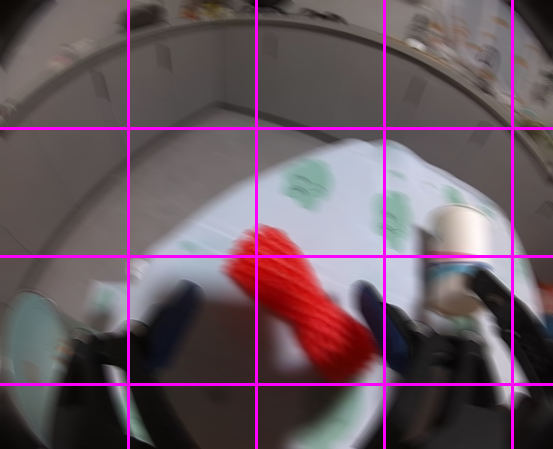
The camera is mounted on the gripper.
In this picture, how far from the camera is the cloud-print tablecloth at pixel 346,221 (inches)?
6.9 inches
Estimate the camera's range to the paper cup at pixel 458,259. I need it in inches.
4.7 inches
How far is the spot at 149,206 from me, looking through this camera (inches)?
36.0 inches
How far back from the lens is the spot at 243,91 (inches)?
48.6 inches
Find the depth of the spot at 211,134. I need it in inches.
49.6 inches
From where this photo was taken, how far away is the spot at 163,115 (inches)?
40.1 inches
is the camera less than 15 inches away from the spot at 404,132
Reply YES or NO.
NO
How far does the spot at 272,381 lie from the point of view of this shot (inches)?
4.1 inches
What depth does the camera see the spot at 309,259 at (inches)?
6.0 inches
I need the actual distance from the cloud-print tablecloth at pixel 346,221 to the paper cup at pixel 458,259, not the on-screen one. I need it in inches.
4.1 inches
